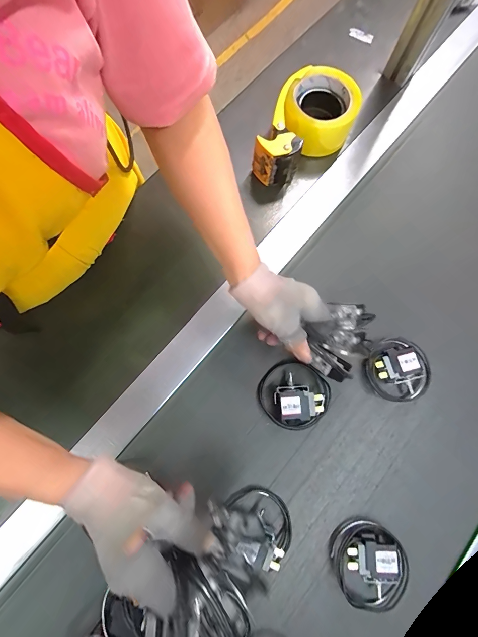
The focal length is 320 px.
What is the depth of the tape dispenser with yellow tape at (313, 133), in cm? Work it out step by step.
Edges: (337, 68), (274, 186)
True size ~ 19.1 cm
Size in the image = sqrt((337 - 274)**2 + (186 - 68)**2) = 134 px
Distance = focal length * true size / size in the image = 320 * 19.1 / 134 = 45.6 cm
